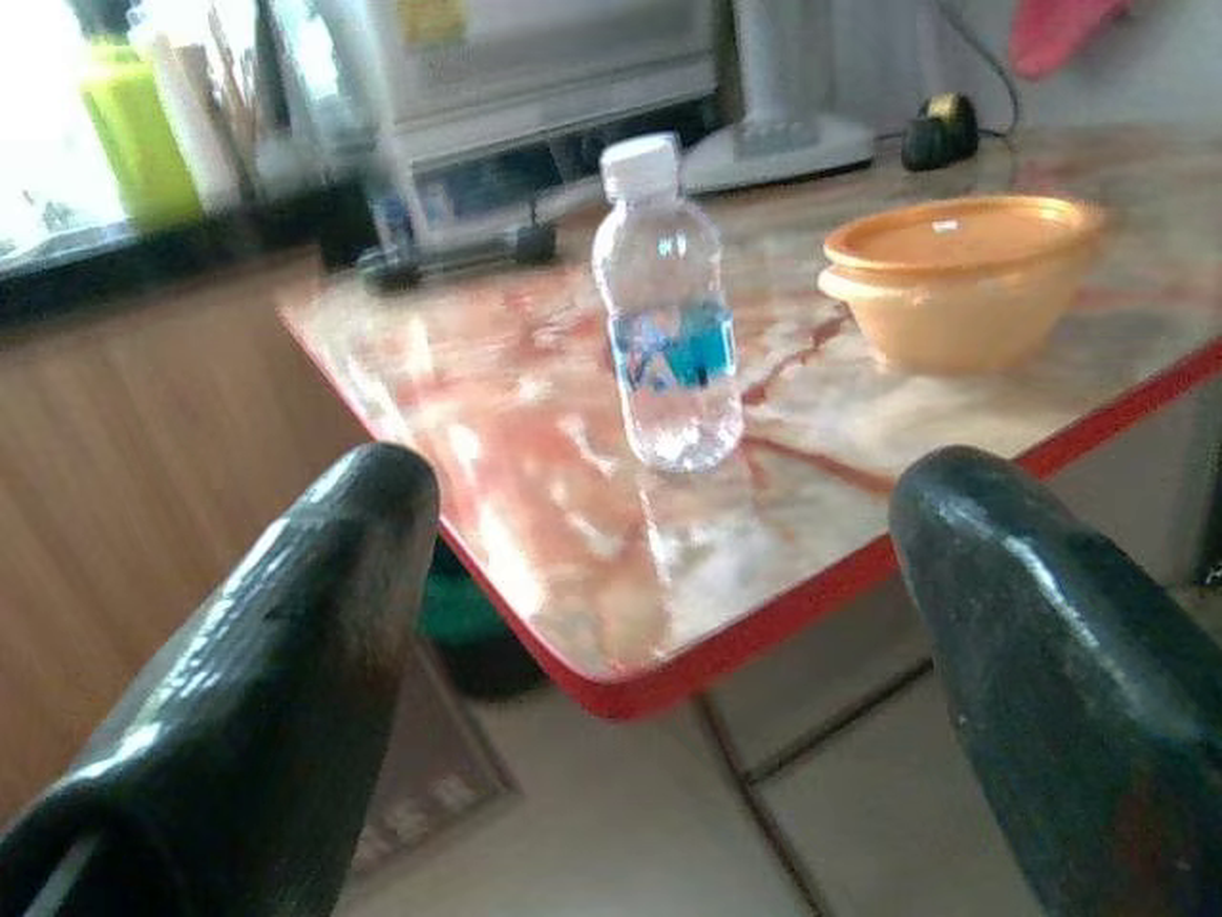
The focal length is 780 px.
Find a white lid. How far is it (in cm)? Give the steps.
Position in the image: (638, 167)
Edge pixels: (601, 174), (678, 159)
Size in pixels = √((678 − 601)² + (174 − 159)²) = 78 px
Real size ≈ 3.1 cm
Distance from the camera = focal length × real size / size in pixels = 780 × 3.1 / 78 = 31.0 cm
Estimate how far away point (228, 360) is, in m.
0.92
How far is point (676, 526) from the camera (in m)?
0.31
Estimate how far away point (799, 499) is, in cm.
31.1
